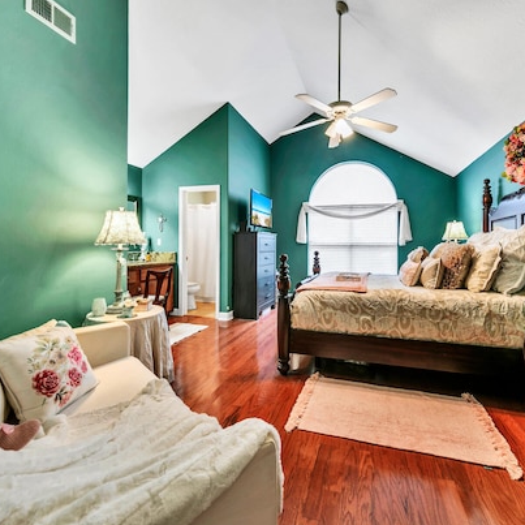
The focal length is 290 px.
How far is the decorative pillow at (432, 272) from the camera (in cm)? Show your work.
Opposite edges: (431, 255), (431, 289)
True size ≈ 29.0 cm
Size in pixels = 289 - 255 = 34 px
Depth = focal length × true size / size in pixels = 290 × 29.0 / 34 = 247.4 cm
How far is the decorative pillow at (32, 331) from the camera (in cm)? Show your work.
Opposite edges: (7, 339), (56, 319)
True size ≈ 27.6 cm
Size in pixels = √((56 - 7)² + (339 - 319)²) = 53 px
Depth = focal length × true size / size in pixels = 290 × 27.6 / 53 = 151.0 cm
